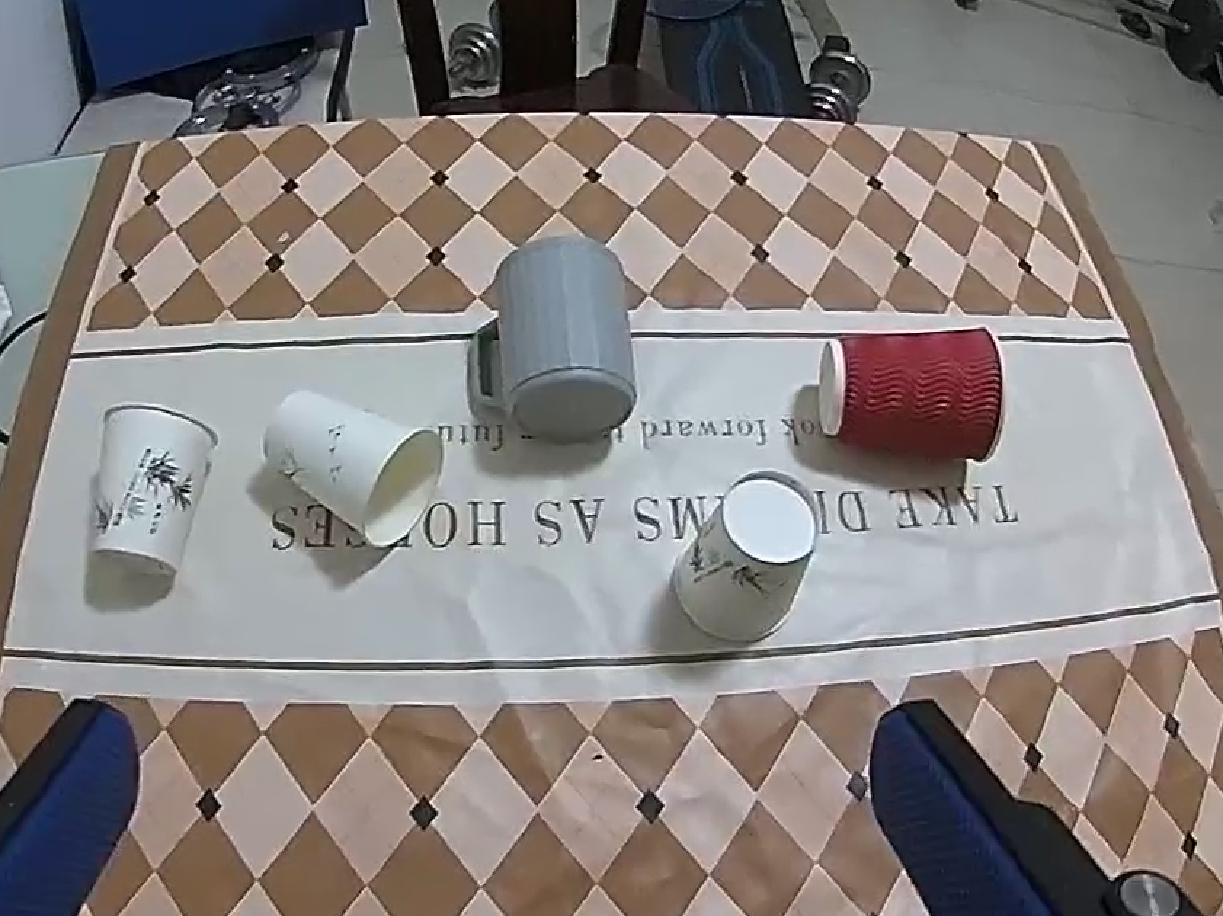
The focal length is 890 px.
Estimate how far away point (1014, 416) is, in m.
0.564
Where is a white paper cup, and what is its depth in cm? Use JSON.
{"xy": [374, 473], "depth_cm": 47.3}
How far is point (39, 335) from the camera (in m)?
0.614
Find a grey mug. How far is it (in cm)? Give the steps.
Position in the image: (551, 368)
Opposite edges: (552, 237), (552, 441)
Apparent span = 441 - 237 = 204 px
Real span ~ 12.4 cm
Distance from the camera = focal length * real span / apparent span = 890 * 12.4 / 204 = 54.1 cm
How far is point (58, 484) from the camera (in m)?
0.549
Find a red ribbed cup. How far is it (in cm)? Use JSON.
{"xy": [908, 394], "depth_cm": 50.1}
